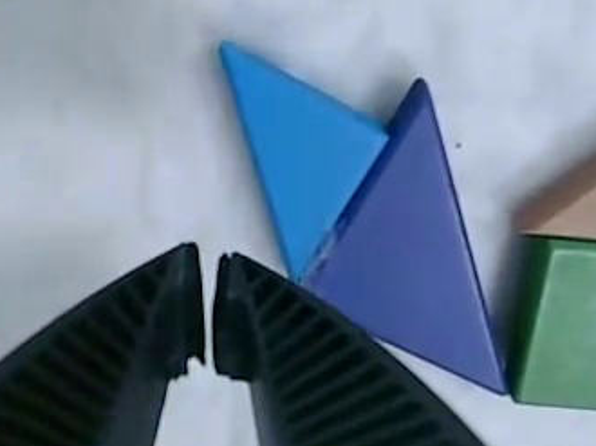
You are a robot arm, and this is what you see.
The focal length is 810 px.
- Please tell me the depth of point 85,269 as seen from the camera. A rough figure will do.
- The depth is 16 cm.
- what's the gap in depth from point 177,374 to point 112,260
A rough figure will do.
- 4 cm more distance.
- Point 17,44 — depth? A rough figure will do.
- I'd estimate 14 cm.
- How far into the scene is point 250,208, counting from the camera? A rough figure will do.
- I'd estimate 16 cm.
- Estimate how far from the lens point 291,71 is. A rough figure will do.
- Point 291,71 sits about 15 cm away.
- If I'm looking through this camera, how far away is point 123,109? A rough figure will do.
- 15 cm or so.
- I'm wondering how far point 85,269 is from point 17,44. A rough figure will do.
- Approximately 5 cm.
